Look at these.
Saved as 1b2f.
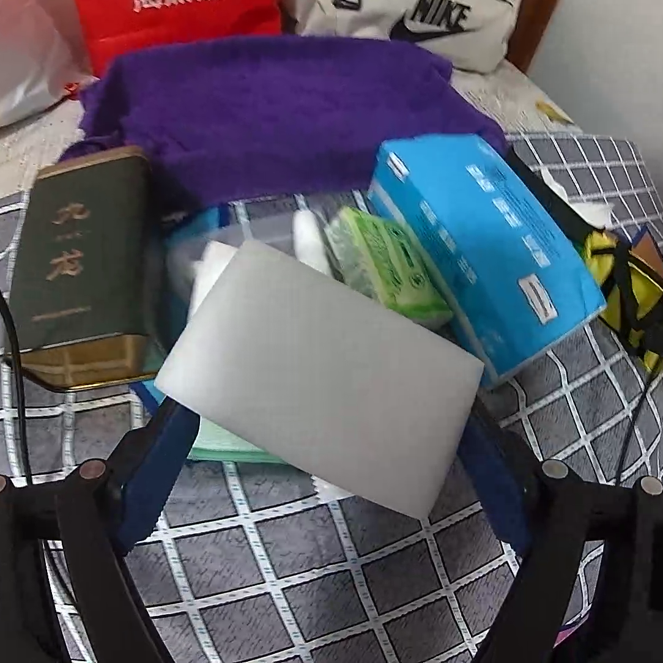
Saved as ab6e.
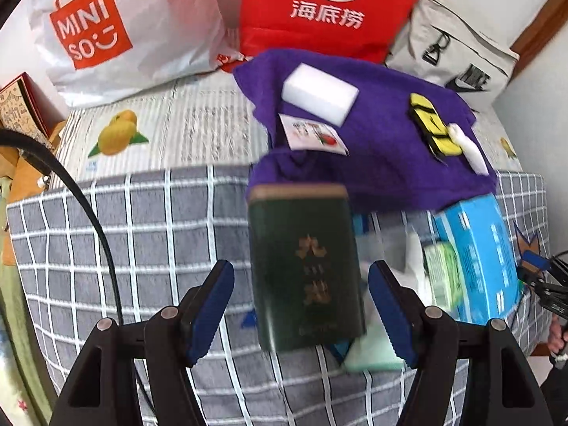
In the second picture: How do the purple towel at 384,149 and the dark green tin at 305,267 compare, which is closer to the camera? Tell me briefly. The dark green tin, by the look of it.
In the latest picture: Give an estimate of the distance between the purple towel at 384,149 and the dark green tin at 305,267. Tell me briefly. Best guess: 19.5 centimeters.
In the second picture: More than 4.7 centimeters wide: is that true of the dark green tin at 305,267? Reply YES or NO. YES
